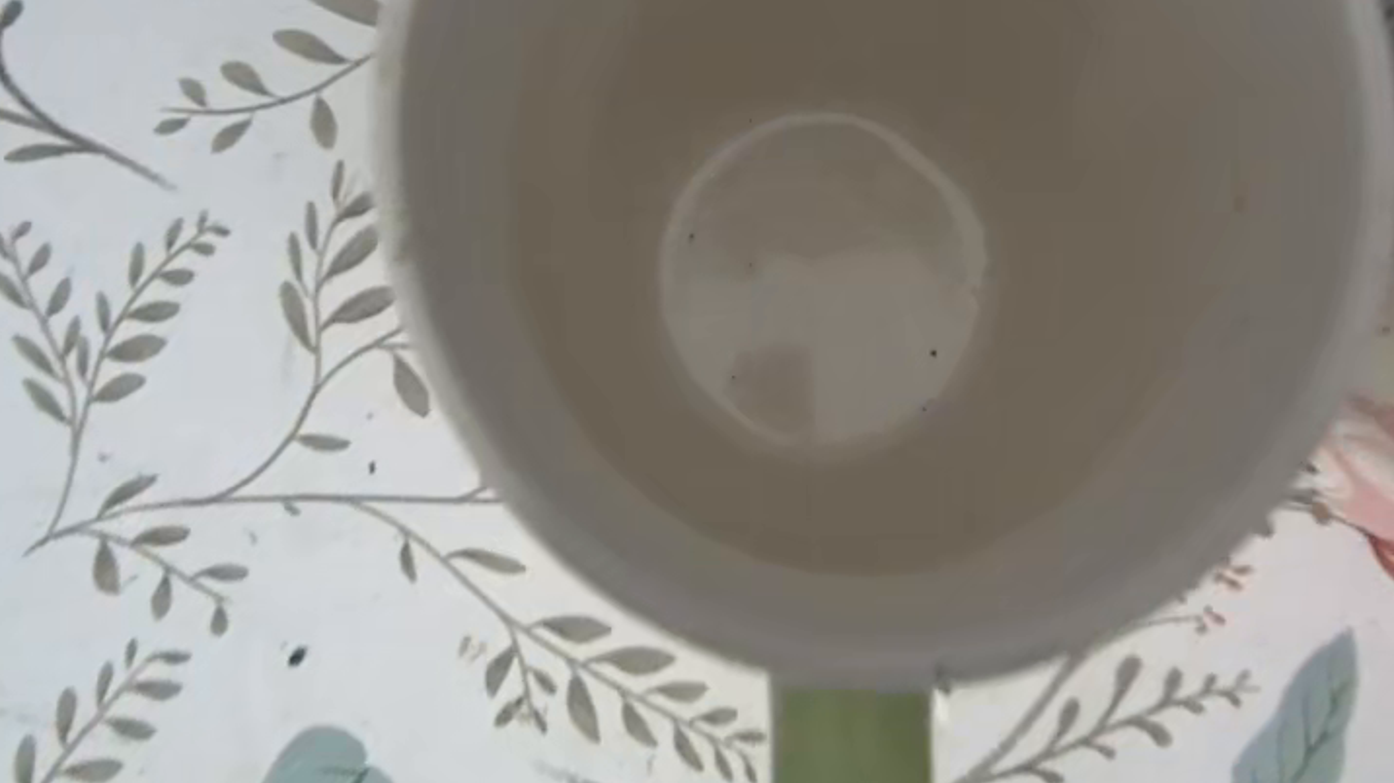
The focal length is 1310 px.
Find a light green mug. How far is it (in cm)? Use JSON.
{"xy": [791, 402], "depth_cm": 19.5}
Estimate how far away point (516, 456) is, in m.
0.100
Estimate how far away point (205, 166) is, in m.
0.198
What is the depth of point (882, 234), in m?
0.198
